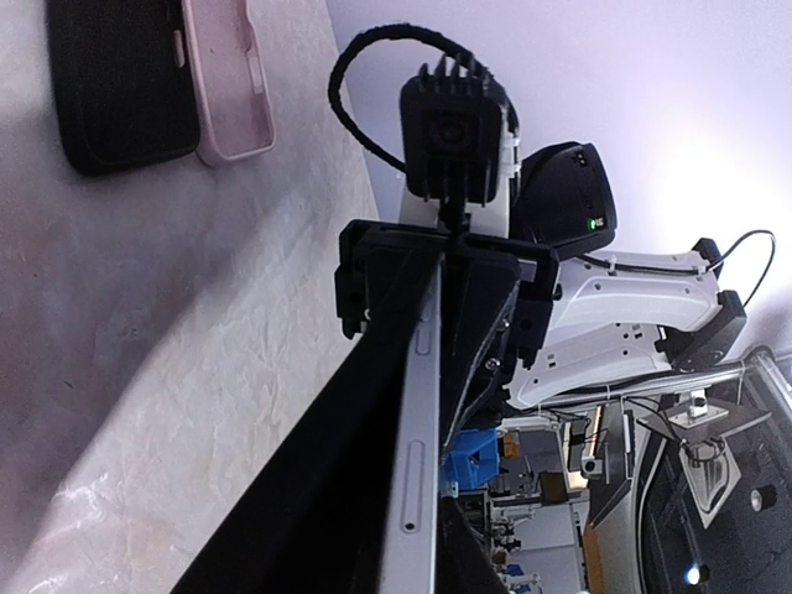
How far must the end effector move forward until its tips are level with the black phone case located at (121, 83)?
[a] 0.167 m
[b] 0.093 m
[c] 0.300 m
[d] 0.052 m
b
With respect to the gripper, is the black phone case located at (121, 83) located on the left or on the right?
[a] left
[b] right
a
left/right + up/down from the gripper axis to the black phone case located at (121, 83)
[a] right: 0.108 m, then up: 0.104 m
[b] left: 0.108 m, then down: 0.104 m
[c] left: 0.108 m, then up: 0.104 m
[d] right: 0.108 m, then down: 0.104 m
c
